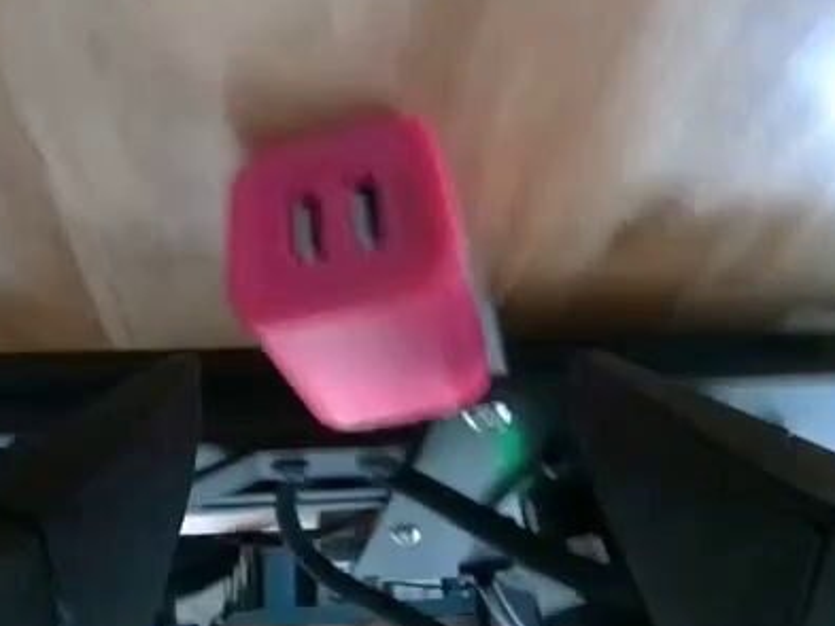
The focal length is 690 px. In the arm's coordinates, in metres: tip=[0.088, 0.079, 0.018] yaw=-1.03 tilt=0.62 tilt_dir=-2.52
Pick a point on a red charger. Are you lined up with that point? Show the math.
Red charger: at (353, 270)
Spot straight below the gripper: (400, 371)
Gap right in the image ≈ -0.007 m
Gap up in the image ≈ 0.017 m
Image right, in the arm's axes = (cos(yaw), sin(yaw)) = (cos(-1.03), sin(-1.03)) = (0.515, -0.857)
Image up, in the arm's axes = (-sin(yaw), cos(yaw)) = (0.857, 0.515)
Move = gap right × image right + gap up × image up = -0.007 × (0.515, -0.857) + 0.017 × (0.857, 0.515) = (0.011, 0.015) m
Goal = tip + move = (0.088, 0.079) + (0.011, 0.015) = (0.099, 0.094) m
Distance to move = √(0.011² + 0.015²) = 0.019 m
Lined up (within 0.02 m)? 0.019 < 0.02, so yes
